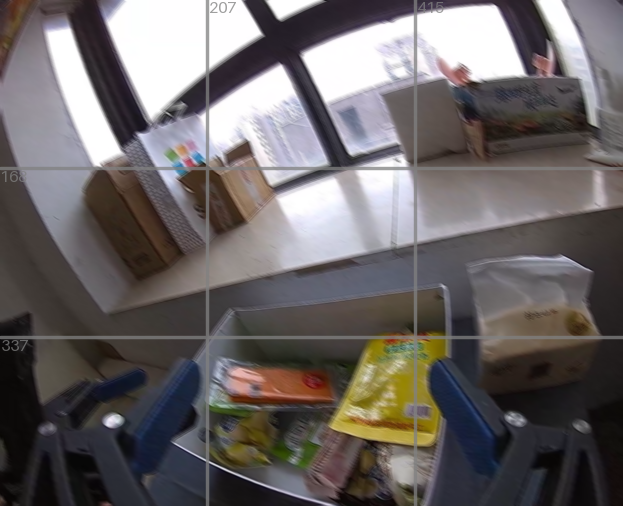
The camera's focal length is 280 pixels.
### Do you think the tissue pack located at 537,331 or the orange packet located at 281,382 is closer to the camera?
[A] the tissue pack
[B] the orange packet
A

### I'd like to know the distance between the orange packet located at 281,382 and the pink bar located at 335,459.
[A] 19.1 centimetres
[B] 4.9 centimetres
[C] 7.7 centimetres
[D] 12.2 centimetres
D

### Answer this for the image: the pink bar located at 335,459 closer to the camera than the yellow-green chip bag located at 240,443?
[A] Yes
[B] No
A

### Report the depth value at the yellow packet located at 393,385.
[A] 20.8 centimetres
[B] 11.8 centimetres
A

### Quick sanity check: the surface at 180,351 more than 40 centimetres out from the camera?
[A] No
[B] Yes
B

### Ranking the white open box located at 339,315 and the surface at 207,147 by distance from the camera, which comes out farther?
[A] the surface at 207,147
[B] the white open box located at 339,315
A

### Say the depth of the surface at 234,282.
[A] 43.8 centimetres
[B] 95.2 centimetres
A

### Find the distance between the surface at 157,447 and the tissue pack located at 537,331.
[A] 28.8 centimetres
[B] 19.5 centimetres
A

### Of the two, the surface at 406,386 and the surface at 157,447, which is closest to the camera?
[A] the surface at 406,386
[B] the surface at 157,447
B

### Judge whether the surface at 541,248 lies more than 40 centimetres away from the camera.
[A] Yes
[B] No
B

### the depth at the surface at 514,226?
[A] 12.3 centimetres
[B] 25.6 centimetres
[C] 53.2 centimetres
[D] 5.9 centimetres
B

